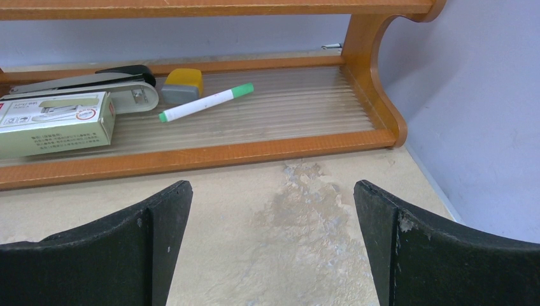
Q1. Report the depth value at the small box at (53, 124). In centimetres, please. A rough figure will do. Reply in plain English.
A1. The estimated depth of the small box at (53, 124) from the camera is 25cm.

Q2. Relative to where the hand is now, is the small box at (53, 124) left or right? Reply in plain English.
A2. To center on the small box at (53, 124), the arm must translate left.

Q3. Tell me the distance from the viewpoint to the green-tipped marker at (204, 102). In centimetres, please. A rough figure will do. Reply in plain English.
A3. Along the camera's viewing axis, the green-tipped marker at (204, 102) is 33cm out.

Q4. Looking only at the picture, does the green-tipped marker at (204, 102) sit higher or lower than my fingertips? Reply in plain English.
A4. In the picture, the green-tipped marker at (204, 102) appears higher than the fingertips.

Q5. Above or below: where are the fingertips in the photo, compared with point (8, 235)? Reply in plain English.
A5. In the photo, the fingertips are above point (8, 235).

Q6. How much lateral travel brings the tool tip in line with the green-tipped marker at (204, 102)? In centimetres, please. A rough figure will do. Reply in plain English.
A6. Measured left/right from the fingertips, the green-tipped marker at (204, 102) sits 8cm left.

